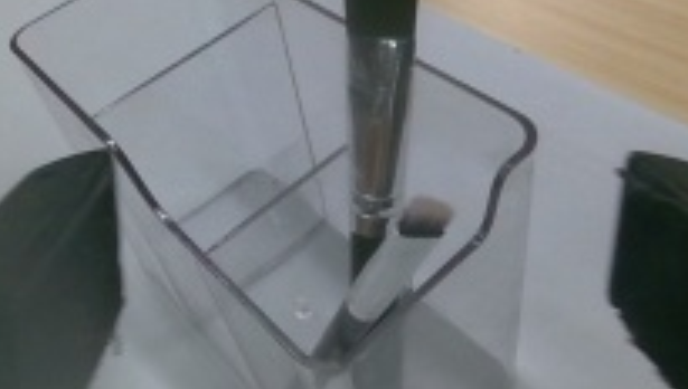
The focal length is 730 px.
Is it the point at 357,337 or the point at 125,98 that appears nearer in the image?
the point at 357,337

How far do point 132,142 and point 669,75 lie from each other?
0.771 feet

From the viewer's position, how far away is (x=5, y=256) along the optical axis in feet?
0.23

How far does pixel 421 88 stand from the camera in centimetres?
15.8

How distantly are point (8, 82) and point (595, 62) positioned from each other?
0.904 ft

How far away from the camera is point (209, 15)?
21.6 cm

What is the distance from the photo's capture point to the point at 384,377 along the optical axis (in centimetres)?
14.5

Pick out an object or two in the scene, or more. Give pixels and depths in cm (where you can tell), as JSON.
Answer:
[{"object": "organizer", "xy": [263, 202]}, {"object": "small brush", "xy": [390, 263]}, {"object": "large makeup brush", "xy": [374, 85], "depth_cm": 15.8}]

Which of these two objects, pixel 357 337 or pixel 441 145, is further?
pixel 441 145

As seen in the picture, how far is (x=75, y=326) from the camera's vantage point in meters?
0.08

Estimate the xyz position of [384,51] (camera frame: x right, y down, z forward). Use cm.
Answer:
(0.8, -3.1, 15.5)

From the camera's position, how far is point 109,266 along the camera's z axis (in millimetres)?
90

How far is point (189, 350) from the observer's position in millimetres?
235

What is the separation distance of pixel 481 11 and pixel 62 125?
0.763ft

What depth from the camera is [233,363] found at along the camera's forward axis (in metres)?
0.22

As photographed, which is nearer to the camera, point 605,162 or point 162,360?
point 162,360

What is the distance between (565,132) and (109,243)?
215mm

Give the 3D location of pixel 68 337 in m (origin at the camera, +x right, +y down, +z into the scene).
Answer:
(-0.030, 0.015, 0.078)
